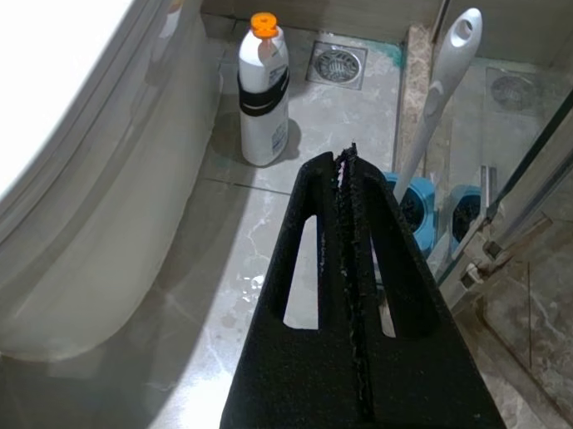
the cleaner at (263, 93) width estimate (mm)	68
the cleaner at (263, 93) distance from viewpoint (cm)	70.3
